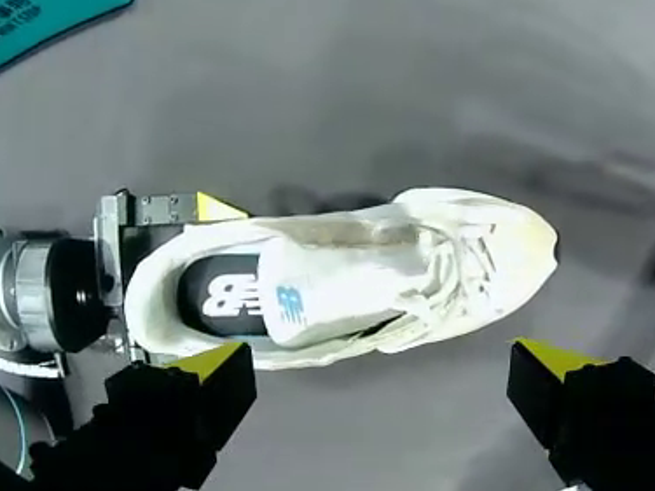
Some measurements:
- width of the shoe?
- 3.1 inches
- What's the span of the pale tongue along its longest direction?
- 3.3 inches
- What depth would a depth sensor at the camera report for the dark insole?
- 9.0 inches
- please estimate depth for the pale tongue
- 7.8 inches
